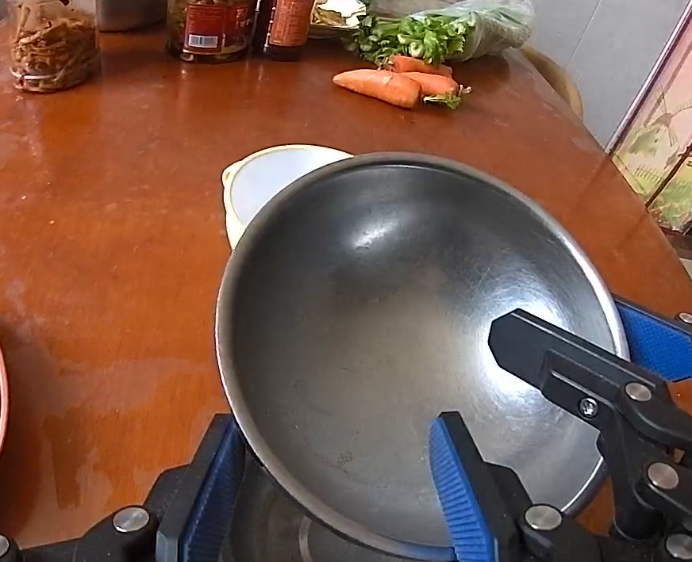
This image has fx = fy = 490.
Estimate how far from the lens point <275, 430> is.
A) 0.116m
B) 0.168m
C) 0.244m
A
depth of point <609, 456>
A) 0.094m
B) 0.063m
A
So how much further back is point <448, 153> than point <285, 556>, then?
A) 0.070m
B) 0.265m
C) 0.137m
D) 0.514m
B
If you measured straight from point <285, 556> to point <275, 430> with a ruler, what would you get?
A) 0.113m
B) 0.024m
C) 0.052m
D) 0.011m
A
